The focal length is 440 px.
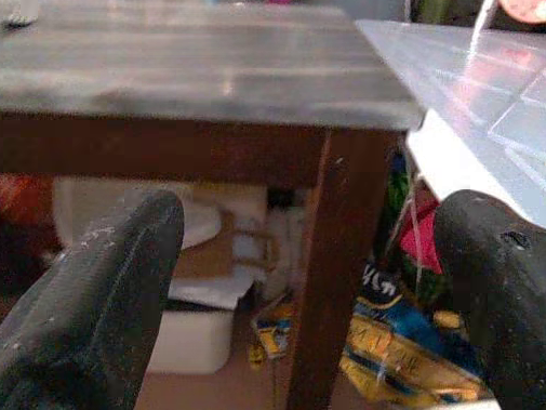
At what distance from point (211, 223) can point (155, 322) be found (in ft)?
2.584

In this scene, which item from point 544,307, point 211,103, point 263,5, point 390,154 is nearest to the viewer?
point 544,307

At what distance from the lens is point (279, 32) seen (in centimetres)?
47.9

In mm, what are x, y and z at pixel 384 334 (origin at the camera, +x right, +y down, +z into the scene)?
(198, 230, 779)

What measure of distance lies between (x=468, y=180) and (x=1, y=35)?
0.419 metres

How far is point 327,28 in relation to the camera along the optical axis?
51.7 cm

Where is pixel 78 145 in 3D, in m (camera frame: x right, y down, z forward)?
(-0.160, -0.049, 0.363)

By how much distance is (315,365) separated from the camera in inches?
21.97

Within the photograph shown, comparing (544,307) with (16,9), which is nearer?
(544,307)

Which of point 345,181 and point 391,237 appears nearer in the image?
point 345,181

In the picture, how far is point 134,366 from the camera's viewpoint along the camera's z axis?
7.5cm

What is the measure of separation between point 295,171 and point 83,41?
230 mm

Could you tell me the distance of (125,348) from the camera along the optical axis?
71 millimetres

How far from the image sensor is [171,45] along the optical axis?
1.341 feet

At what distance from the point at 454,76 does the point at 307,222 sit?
0.200 m

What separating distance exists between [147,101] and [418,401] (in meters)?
0.652

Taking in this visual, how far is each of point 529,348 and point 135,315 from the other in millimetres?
62

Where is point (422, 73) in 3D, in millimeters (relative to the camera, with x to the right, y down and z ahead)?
(142, -125, 408)

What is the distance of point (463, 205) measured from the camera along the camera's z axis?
0.093 metres

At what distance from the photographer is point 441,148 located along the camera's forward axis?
0.301 m

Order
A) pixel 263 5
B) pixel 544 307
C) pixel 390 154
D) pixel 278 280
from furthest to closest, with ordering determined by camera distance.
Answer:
pixel 278 280 > pixel 263 5 > pixel 390 154 > pixel 544 307

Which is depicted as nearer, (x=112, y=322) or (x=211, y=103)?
(x=112, y=322)

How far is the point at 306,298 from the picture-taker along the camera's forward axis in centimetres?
48.0
